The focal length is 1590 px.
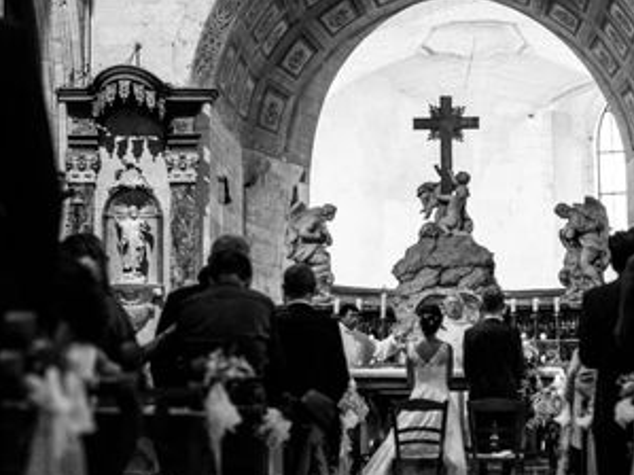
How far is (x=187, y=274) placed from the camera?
1871 cm

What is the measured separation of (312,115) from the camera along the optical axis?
74.6 feet

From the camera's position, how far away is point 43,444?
12.9 ft

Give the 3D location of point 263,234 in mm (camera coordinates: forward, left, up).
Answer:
(21702, 711, 39)

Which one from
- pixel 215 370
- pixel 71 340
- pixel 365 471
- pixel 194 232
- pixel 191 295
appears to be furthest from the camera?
pixel 194 232

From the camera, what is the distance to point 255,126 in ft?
70.9

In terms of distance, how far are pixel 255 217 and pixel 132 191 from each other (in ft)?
10.1

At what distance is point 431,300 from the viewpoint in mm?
21935

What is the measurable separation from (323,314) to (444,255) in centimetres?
1246

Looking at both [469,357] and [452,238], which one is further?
[452,238]

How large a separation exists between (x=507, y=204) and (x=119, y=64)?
15.1 meters

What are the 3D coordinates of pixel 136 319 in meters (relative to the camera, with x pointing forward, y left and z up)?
(18.49, 2.06, -0.94)

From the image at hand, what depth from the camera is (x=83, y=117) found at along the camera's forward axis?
18925 millimetres

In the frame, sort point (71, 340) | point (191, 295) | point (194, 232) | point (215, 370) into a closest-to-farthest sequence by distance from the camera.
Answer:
point (71, 340) → point (215, 370) → point (191, 295) → point (194, 232)

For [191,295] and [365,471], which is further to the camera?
[365,471]

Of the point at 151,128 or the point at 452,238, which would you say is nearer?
the point at 151,128

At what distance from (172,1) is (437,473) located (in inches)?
373

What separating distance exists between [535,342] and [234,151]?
4831 millimetres

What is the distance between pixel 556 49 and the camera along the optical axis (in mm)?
31665

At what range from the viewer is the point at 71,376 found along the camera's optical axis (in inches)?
150

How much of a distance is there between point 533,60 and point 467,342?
2006 centimetres

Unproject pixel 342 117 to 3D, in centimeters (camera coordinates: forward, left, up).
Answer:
(3285, -53, 244)

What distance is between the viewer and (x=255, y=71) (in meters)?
21.3
